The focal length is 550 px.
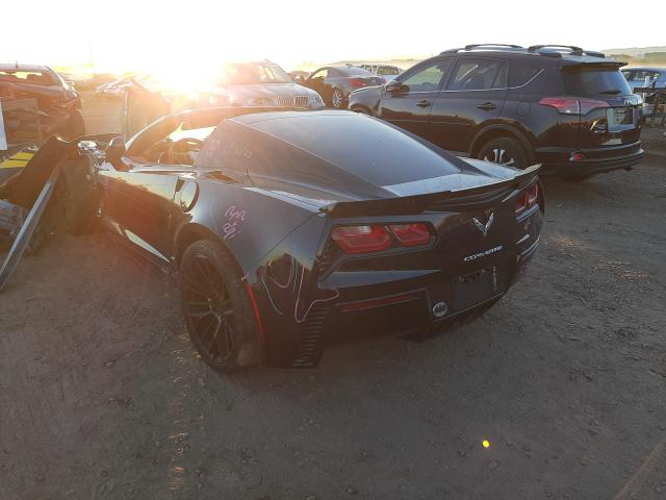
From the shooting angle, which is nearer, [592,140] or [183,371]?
[183,371]

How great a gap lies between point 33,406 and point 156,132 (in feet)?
7.85

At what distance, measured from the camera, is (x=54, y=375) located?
10.4 feet

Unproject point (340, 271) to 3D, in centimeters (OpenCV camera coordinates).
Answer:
(3, 9, 241)

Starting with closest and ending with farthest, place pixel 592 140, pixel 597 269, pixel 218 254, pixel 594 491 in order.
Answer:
pixel 594 491
pixel 218 254
pixel 597 269
pixel 592 140

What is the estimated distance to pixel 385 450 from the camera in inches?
100

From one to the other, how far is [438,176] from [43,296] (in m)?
3.16

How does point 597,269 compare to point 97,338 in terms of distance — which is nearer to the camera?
point 97,338

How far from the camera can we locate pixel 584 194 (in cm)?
738

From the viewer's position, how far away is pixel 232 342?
9.47ft

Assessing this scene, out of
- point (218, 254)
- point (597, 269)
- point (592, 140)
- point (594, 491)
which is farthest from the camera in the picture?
point (592, 140)

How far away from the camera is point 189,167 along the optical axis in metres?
3.55

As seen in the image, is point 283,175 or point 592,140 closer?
point 283,175

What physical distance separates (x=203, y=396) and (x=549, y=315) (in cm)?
240

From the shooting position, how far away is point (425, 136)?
788 cm

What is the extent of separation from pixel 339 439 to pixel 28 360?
2.02 meters

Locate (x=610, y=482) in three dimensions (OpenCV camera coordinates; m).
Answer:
(1.18, 0.99, 2.32)

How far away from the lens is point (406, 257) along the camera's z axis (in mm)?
2480

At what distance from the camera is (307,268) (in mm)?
2410

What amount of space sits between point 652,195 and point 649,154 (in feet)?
11.5

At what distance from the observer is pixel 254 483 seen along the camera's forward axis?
2.35 m

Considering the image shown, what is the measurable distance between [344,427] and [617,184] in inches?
270

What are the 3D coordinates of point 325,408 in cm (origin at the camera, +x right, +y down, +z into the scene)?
(-4, 83, 286)
